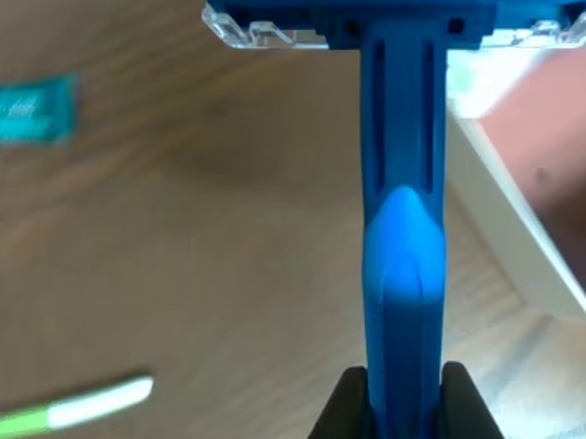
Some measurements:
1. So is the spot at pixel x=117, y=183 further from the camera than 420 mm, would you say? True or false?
False
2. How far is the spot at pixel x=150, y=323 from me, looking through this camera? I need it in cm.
Around 30 cm
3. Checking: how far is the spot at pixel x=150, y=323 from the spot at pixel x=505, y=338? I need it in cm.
Around 19 cm
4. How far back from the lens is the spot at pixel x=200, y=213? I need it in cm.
Around 30 cm
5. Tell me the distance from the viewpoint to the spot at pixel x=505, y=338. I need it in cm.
Around 27 cm
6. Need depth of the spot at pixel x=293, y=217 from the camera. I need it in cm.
Around 30 cm
